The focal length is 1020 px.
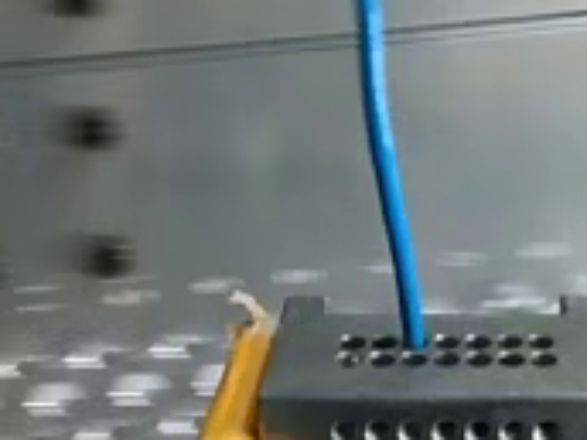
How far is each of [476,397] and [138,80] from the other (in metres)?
0.15

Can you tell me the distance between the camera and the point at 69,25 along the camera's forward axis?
9.37 inches

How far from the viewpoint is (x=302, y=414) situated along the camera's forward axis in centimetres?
11.0

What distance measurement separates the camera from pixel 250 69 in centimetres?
23.8

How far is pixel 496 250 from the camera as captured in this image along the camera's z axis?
0.25m

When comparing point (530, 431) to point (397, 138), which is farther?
point (397, 138)

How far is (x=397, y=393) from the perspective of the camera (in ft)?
0.36

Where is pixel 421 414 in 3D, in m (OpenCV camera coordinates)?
(0.014, 0.021, 0.109)

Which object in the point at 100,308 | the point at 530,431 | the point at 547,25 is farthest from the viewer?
the point at 100,308

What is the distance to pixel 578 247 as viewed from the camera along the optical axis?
9.62 inches

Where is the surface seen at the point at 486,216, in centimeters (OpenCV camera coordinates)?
(4.6, -0.1, 24.4)

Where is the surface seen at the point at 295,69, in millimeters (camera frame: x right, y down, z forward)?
(0, -35, 238)

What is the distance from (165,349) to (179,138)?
0.05m

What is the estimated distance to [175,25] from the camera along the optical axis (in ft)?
0.78

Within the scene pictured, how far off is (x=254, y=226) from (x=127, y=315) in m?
0.04

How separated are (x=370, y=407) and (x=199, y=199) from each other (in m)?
0.14

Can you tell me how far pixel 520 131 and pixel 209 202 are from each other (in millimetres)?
75

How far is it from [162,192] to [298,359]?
136 mm

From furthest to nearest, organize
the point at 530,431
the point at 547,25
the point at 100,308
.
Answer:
the point at 100,308
the point at 547,25
the point at 530,431

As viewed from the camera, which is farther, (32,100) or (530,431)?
(32,100)

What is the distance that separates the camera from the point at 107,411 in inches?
10.23

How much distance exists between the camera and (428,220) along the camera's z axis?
245 millimetres
